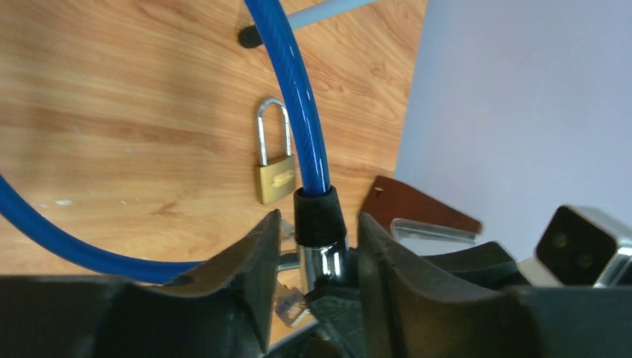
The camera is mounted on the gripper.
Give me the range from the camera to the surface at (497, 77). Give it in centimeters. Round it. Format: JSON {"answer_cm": 65}
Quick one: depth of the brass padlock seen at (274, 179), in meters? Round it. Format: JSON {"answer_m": 0.36}
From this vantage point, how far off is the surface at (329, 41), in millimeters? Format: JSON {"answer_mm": 420}
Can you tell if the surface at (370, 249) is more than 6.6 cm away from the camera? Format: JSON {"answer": true}
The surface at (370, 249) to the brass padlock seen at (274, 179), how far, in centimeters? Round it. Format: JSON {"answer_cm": 27}
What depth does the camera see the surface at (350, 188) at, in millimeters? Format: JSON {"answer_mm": 546}
